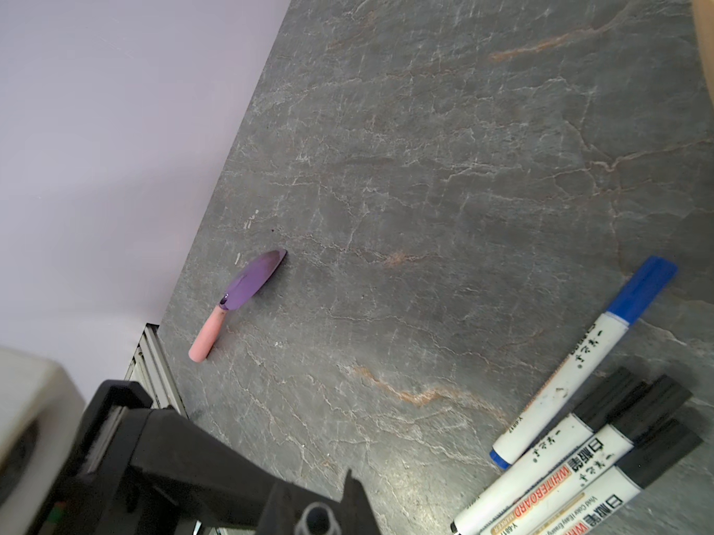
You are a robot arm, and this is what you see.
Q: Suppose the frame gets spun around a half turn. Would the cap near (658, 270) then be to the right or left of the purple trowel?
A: left
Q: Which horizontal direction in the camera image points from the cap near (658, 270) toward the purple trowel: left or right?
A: left
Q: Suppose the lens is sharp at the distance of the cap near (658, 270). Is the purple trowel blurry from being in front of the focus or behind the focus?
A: behind the focus
